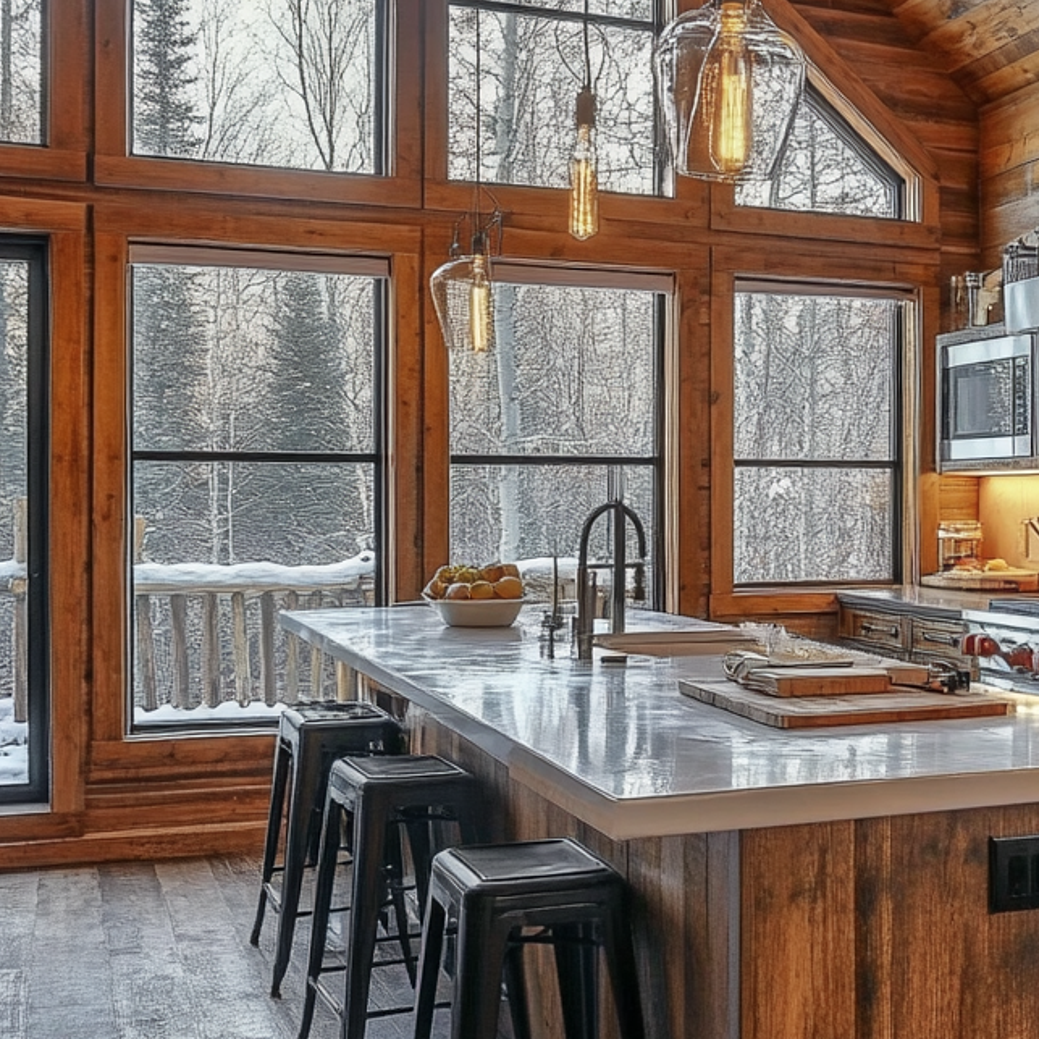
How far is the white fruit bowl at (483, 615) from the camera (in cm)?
407.4
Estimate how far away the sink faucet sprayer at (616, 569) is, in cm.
339.1
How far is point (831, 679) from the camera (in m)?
2.584
